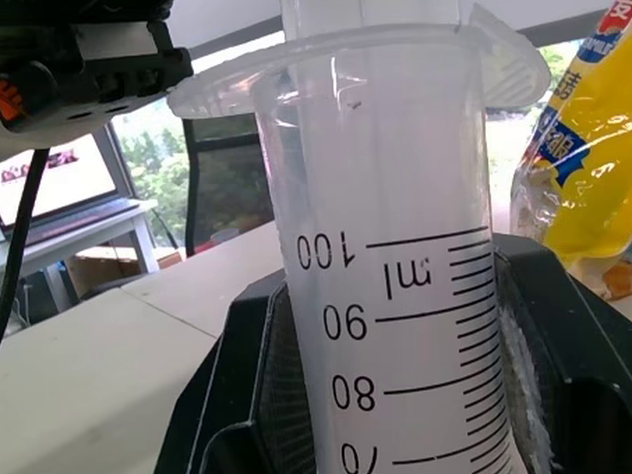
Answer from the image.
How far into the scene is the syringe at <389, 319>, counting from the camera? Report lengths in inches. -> 2.9 inches from the camera.
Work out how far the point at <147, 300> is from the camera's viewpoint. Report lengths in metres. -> I'd estimate 0.541 metres.
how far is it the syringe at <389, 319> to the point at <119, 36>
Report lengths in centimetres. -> I get 8.6 centimetres.
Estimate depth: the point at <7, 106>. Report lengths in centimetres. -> The depth is 13.8 centimetres.
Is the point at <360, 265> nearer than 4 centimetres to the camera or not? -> Nope.
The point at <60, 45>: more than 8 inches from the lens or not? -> Nope.
